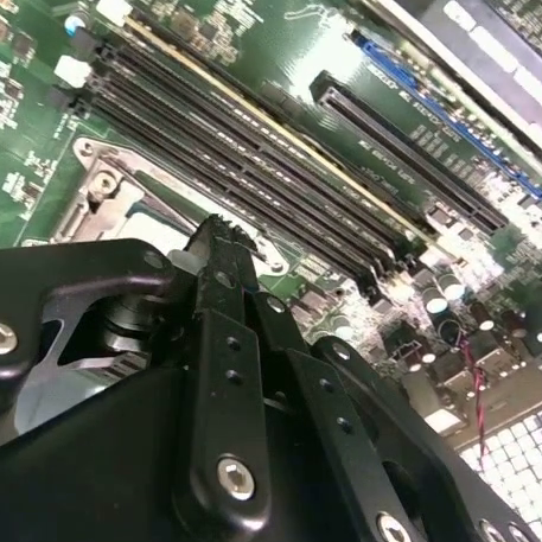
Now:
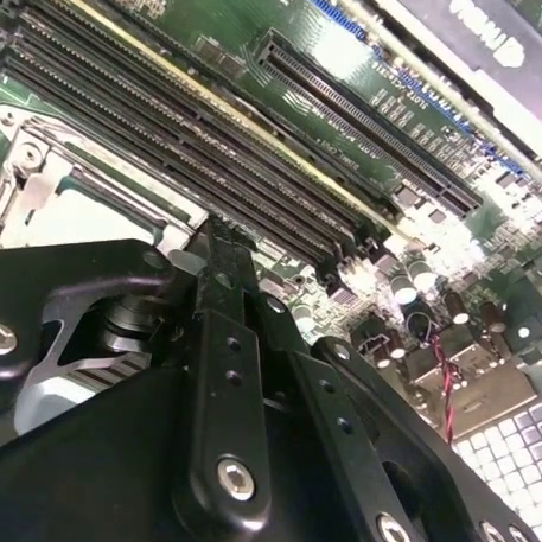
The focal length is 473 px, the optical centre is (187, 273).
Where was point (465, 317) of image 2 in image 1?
[490, 324]
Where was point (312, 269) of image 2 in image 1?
[352, 283]
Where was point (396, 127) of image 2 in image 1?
[433, 157]
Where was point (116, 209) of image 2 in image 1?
[180, 230]
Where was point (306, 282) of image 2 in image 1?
[345, 294]
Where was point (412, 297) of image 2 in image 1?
[442, 306]
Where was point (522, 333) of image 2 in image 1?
[540, 338]
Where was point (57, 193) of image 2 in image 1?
[127, 217]
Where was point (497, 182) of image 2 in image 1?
[519, 203]
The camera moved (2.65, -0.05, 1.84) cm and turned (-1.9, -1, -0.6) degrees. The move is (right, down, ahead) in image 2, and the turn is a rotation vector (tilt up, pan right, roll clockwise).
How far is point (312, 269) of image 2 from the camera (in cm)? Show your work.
Same point in image 1: (352, 283)
Lens distortion: small
With the camera's turn undone = (352, 283) rotated by (1.9, 1, 0.6) degrees = (361, 269)
Shift in x = 361 - 312 = 49 px
Pixels from centre = 361 - 187 = 174 px
Depth = (focal length × move right - pixels from centre × move ahead) / shift = (473 × 2.65 - 174 × 1.84) / 49 = (1253.45 - 320.16) / 49 = 933.29 / 49 = 19.0 cm
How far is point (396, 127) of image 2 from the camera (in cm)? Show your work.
Same point in image 1: (433, 157)
Lens distortion: small
With the camera's turn undone = (433, 157) rotated by (1.9, 1, 0.6) degrees = (447, 142)
Shift in x = 447 - 396 = 51 px
Pixels from centre = 447 - 187 = 260 px
Depth = (focal length × move right - pixels from centre × move ahead) / shift = (473 × 2.65 - 260 × 1.84) / 51 = (1253.45 - 478.4) / 51 = 775.05 / 51 = 15.2 cm
